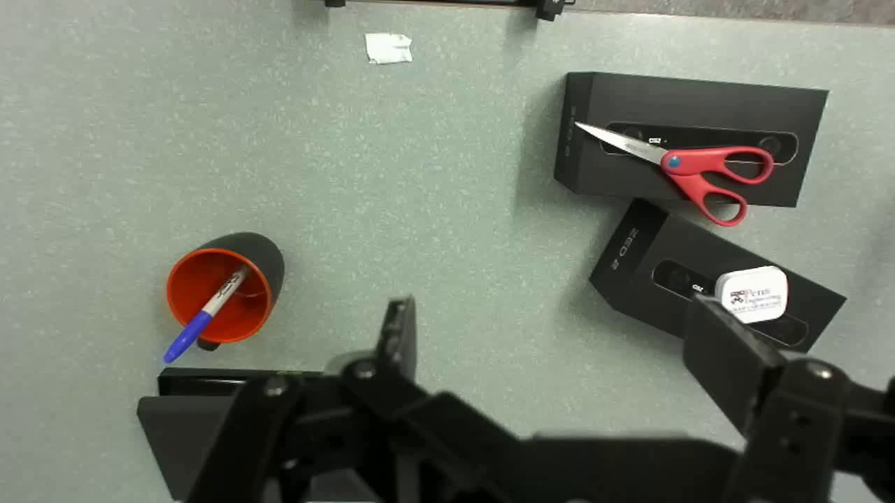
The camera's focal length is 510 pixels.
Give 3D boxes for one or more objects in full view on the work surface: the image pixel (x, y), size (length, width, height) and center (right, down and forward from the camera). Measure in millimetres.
black box: [669, 113]; [204, 98, 76]; [206, -103, 467] mm
black and orange mug: [196, 277]; [95, 90, 89]; [-200, 28, 489] mm

